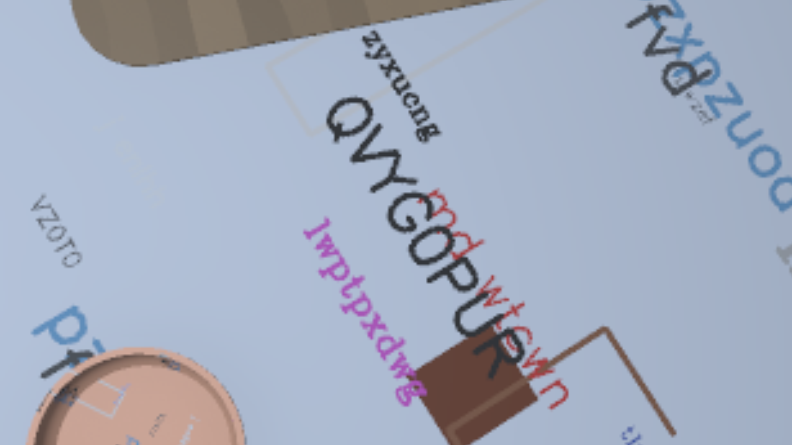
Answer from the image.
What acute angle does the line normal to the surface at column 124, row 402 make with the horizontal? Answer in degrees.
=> 90
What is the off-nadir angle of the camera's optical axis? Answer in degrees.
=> 12
